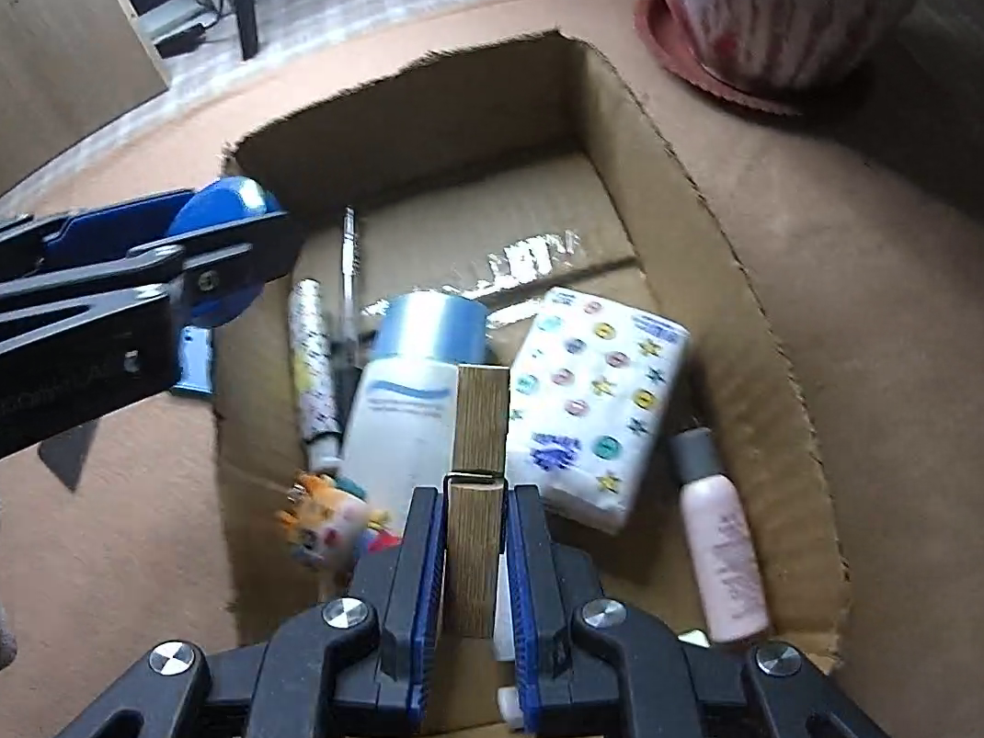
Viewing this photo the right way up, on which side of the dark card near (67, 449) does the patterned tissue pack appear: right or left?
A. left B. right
B
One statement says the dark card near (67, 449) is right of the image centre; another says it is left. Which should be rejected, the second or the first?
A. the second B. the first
B
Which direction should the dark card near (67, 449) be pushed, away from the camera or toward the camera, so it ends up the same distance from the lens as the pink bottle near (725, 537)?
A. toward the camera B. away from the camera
A
